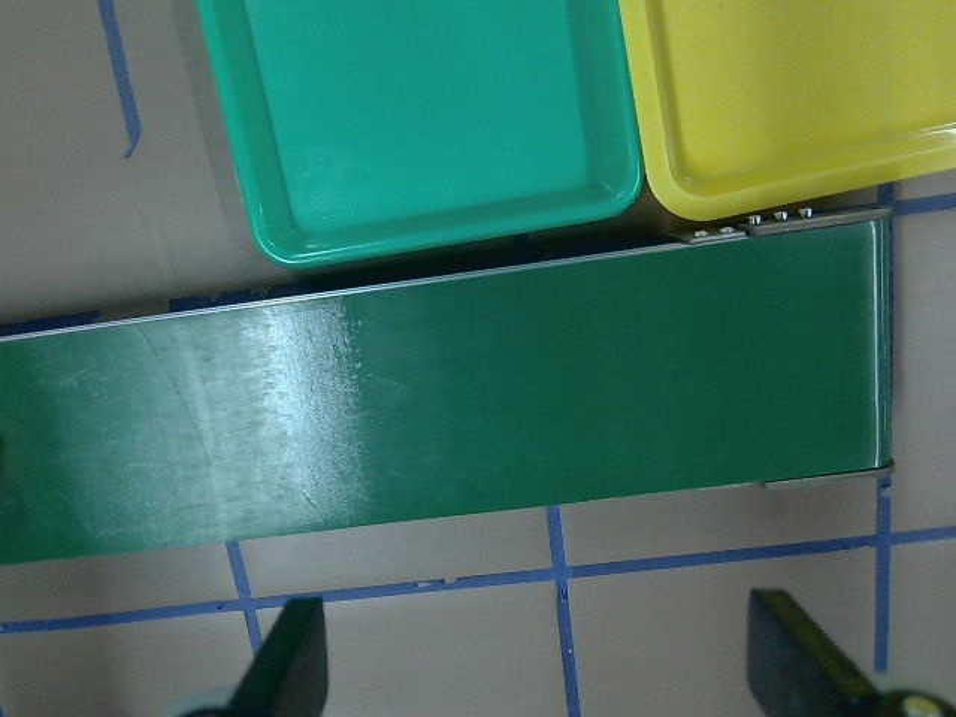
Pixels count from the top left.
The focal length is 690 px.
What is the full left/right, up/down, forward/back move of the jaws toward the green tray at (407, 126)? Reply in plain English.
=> I'd say 2.4 in left, 6.9 in up and 12.1 in forward.
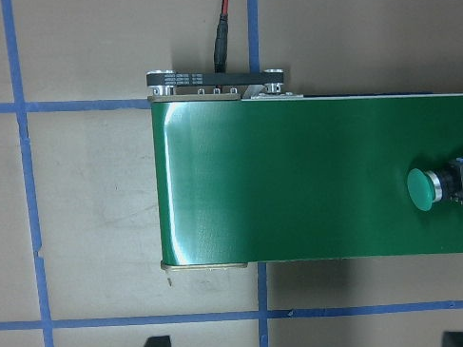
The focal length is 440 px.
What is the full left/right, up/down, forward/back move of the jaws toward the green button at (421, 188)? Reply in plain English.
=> I'd say 4.8 in right, 1.1 in up and 9.4 in forward.
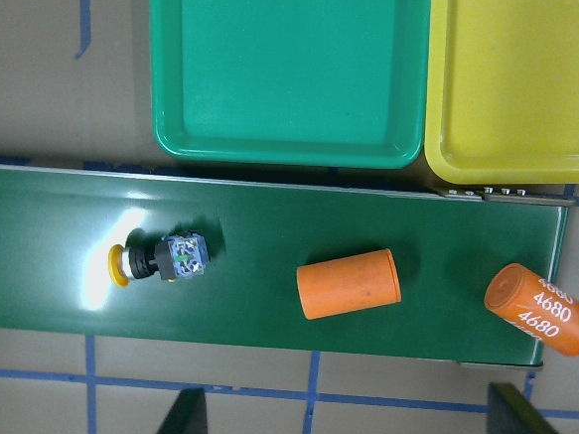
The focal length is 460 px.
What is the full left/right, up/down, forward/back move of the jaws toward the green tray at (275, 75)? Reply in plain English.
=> I'd say 1.8 in left, 6.7 in up and 11.7 in forward.
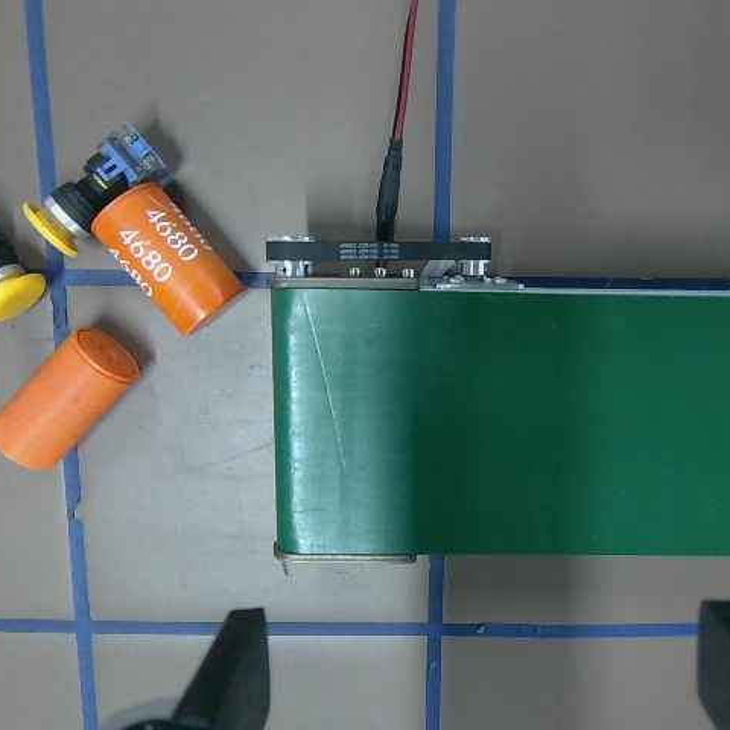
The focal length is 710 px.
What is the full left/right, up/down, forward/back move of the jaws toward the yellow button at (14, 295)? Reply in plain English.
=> I'd say 9.8 in left, 2.8 in up and 10.0 in forward.
